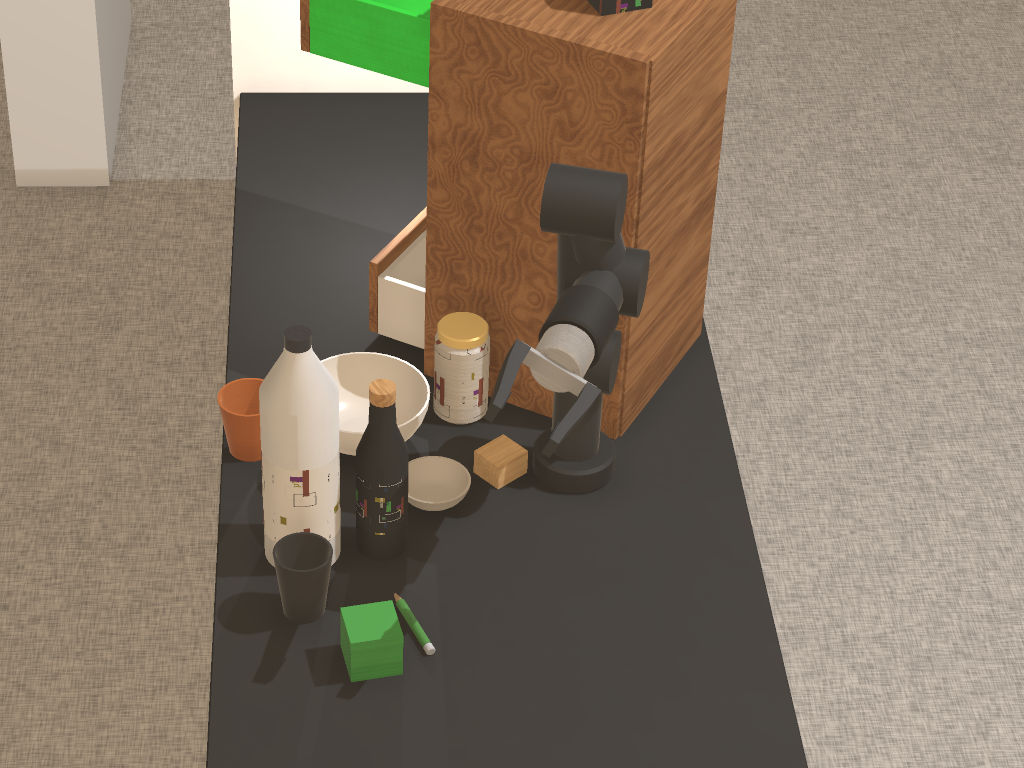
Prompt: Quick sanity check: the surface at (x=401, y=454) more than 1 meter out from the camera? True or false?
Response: True.

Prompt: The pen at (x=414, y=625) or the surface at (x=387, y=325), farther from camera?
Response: The surface at (x=387, y=325).

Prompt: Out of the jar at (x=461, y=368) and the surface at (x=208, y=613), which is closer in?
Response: The jar at (x=461, y=368).

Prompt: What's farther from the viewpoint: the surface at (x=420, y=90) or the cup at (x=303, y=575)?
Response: The surface at (x=420, y=90).

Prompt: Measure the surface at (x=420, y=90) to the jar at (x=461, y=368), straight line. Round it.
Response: 0.8 meters.

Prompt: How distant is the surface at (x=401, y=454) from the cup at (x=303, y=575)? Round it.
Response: 0.2 meters.

